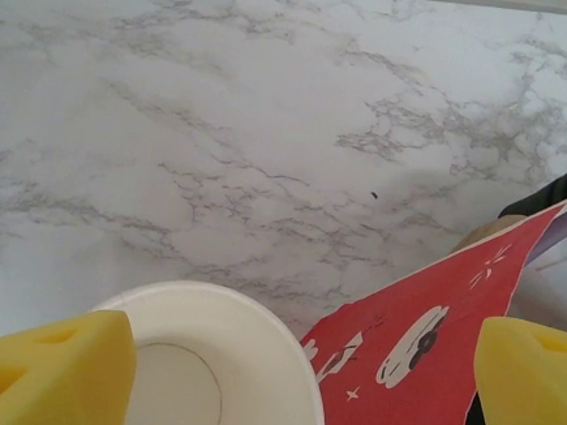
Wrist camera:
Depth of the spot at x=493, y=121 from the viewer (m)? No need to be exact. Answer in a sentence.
The spot at x=493, y=121 sits 0.51 meters from the camera.
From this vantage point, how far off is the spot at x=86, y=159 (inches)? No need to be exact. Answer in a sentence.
Looking through the camera, the spot at x=86, y=159 is about 15 inches away.
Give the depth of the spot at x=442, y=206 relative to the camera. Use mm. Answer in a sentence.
From the viewpoint of this photo, the spot at x=442, y=206 is 464 millimeters away.
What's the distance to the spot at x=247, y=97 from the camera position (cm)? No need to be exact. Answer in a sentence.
The distance from the camera to the spot at x=247, y=97 is 44 centimeters.
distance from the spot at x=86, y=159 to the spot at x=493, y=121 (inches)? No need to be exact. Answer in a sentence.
The straight-line distance between the spot at x=86, y=159 and the spot at x=493, y=121 is 15 inches.
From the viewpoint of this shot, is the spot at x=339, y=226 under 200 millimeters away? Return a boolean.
False
